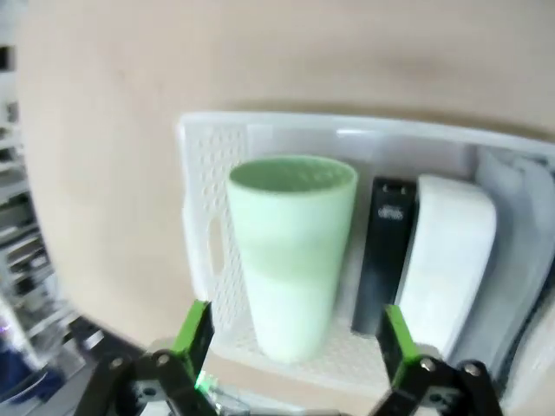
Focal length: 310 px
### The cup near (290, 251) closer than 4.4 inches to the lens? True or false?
False

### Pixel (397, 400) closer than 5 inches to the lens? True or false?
True

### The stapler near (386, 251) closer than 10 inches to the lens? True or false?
True

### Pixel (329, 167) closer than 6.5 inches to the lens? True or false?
False

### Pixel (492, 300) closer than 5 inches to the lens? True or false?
False

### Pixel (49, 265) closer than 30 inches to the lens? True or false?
False

